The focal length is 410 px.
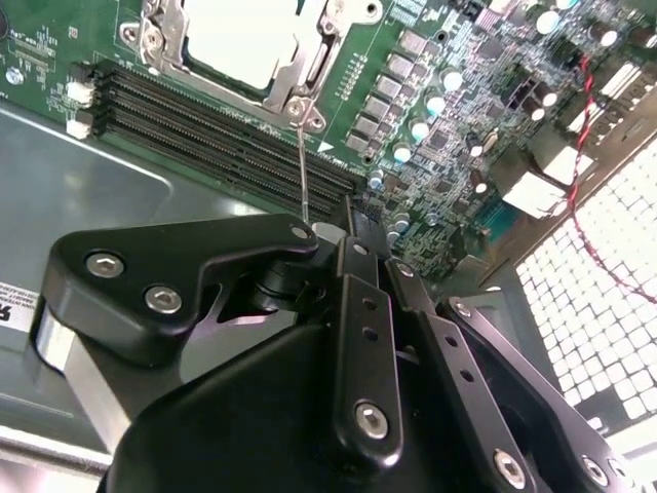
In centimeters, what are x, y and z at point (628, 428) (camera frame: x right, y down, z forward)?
(9.3, 5.7, 12.4)

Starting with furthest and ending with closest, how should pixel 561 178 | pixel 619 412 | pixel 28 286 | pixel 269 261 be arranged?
1. pixel 561 178
2. pixel 28 286
3. pixel 619 412
4. pixel 269 261

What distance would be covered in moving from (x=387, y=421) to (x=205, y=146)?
18.4cm

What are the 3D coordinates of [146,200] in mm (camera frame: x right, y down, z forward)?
(-94, -22, 210)

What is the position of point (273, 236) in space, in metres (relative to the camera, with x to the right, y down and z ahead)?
(-0.014, -0.002, 0.107)

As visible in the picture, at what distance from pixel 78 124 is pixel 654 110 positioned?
0.25 metres

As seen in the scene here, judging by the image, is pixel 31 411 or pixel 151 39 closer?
pixel 31 411

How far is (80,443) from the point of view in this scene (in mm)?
116

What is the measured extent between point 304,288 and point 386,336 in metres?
0.03

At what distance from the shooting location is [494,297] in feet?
0.65

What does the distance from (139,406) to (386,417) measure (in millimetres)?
40

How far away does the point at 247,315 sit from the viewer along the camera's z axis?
10.8 centimetres

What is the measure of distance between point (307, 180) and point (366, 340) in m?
0.15

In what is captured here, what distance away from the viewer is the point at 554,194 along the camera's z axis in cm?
18.3

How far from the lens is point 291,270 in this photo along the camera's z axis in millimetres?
108

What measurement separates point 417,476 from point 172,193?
195 millimetres

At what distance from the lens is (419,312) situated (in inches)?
4.08

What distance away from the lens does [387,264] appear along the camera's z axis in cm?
12.9

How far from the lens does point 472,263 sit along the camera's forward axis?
21.8 cm

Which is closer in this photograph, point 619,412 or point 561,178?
point 619,412

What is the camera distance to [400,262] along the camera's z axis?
13.2 cm

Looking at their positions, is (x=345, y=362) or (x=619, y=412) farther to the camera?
(x=619, y=412)

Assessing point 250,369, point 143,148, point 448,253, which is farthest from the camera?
point 448,253
